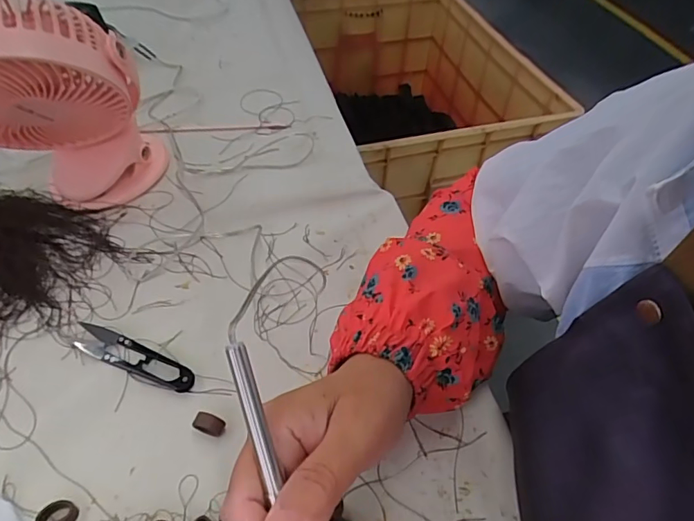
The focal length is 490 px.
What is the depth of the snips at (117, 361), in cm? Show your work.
Edges: (79, 324), (194, 374)
Actual size ≈ 9.2 cm
Size in pixels = sqrt((194 - 79)^2 + (374 - 324)^2) = 125 px
Distance = focal length * actual size / size in pixels = 490 * 9.2 / 125 = 36.1 cm
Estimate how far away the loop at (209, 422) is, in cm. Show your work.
Edges: (194, 418), (224, 431)
Actual size ≈ 2.2 cm
Size in pixels = sqrt((224 - 194)^2 + (431 - 418)^2) = 33 px
Distance = focal length * actual size / size in pixels = 490 * 2.2 / 33 = 32.7 cm
